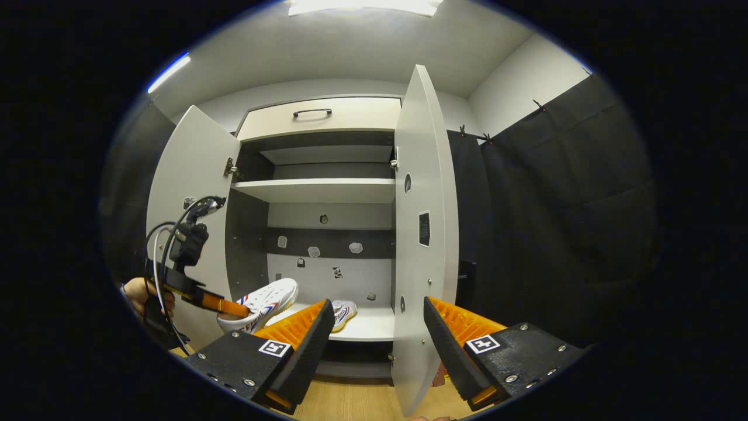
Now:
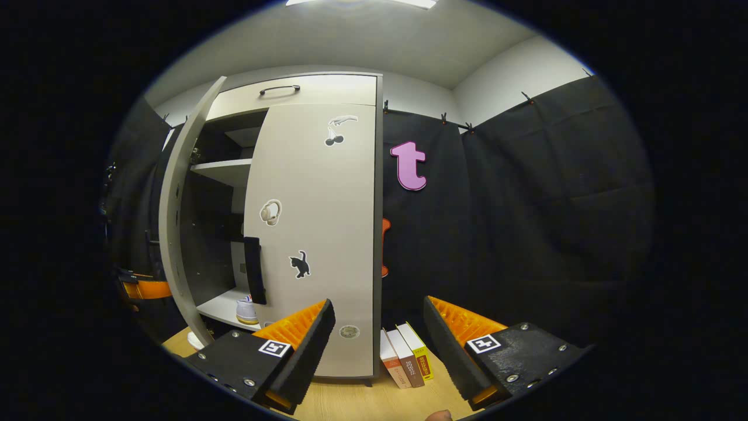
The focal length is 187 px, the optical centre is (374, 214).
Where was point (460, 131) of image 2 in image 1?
[479, 142]
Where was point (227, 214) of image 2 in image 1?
[263, 228]
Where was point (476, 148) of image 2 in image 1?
[495, 158]
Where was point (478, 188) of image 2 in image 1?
[499, 198]
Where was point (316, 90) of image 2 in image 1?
[346, 113]
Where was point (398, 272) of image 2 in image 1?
hidden
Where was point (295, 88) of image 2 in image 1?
[327, 111]
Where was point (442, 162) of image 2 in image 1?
[464, 174]
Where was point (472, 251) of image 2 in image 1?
[494, 258]
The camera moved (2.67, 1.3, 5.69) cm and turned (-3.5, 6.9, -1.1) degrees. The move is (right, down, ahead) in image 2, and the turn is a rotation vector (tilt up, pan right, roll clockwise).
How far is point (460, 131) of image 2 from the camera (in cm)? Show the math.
Same point in image 1: (479, 142)
Lens distortion: too large to triangulate
Depth by eye ~ 100.3 cm
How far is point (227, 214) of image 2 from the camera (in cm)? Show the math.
Same point in image 1: (263, 228)
Lens distortion: too large to triangulate
Depth by eye ~ 52.2 cm
